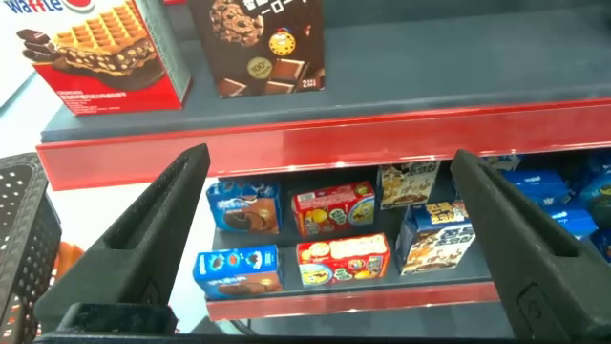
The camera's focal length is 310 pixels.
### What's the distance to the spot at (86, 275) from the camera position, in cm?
about 7.0 cm

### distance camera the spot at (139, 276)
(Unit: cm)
about 7.4 cm

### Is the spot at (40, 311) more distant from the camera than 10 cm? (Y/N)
N

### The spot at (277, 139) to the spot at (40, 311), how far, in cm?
about 18.0 cm

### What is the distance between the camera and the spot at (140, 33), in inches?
about 7.8 in

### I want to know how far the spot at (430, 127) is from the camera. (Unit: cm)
about 23.2 cm

